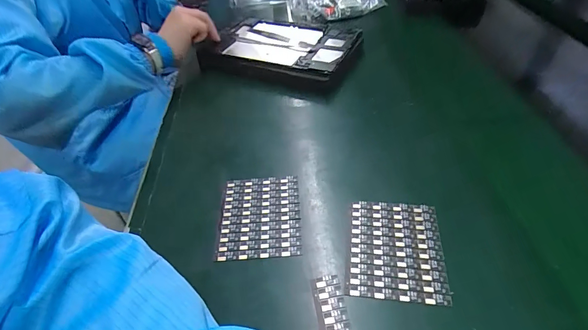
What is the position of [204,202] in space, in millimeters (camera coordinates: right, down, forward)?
(-102, 43, 382)

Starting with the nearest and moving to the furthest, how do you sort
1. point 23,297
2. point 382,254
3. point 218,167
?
point 23,297
point 382,254
point 218,167

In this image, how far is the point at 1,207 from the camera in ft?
0.751

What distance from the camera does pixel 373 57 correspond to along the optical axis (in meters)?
0.499

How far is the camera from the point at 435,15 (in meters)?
0.663

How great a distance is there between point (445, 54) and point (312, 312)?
650mm

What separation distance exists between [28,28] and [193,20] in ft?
0.663

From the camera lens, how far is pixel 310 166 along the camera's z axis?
37.6 centimetres

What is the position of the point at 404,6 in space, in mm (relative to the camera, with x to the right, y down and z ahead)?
(208, -298, 631)

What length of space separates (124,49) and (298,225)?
1.052ft

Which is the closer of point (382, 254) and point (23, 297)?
point (23, 297)

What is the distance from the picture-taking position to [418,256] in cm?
29.5

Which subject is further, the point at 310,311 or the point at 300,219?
the point at 300,219

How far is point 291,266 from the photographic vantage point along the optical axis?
301 mm

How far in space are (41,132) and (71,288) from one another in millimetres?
260

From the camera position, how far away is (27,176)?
0.243m

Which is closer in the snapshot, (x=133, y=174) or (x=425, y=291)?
(x=425, y=291)

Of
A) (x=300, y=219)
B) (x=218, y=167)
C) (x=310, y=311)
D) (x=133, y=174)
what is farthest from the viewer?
(x=133, y=174)

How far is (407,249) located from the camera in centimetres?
30.0

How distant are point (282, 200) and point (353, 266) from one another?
0.100m

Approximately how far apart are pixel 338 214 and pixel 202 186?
16.2cm

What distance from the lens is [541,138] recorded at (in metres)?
0.417

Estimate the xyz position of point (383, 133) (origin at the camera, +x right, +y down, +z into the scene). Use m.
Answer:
(0.111, -0.039, 0.416)
